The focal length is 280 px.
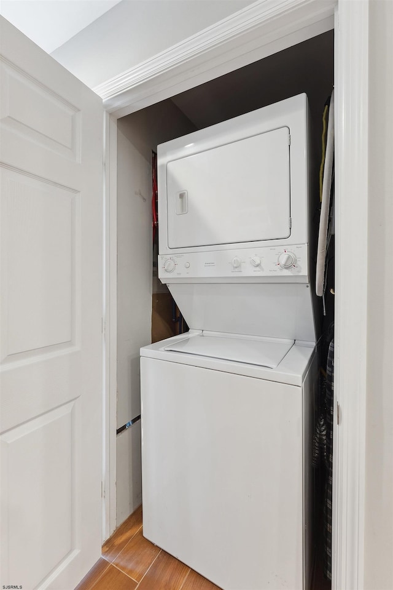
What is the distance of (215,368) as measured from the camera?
1.13 meters

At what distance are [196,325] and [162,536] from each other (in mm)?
1023

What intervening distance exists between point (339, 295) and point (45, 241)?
3.33ft

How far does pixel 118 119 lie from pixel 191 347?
1227mm

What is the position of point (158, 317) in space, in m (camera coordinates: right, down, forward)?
(-0.25, 0.15, 1.81)

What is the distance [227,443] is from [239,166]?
3.81 ft

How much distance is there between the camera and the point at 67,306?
1.13m

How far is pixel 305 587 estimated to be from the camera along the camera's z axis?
40.2 inches

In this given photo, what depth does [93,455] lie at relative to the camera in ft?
4.09

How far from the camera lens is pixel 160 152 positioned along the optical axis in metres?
1.47

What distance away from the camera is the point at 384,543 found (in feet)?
2.53

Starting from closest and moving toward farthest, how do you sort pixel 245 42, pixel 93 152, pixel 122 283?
1. pixel 245 42
2. pixel 93 152
3. pixel 122 283

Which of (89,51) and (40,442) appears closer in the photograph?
(40,442)

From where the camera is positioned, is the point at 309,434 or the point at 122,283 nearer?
the point at 309,434

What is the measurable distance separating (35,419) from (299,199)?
128 centimetres

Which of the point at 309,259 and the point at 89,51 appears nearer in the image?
the point at 309,259

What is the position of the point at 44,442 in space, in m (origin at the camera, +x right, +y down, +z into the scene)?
(-0.56, 0.54, 1.02)

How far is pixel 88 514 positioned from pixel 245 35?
6.46 ft

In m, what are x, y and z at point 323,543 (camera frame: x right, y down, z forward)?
(0.58, 1.14, 1.29)

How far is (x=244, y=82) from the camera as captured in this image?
1700 millimetres

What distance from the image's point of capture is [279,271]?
3.79 ft

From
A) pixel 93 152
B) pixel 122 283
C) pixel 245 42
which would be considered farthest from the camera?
pixel 122 283

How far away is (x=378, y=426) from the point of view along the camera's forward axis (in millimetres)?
780
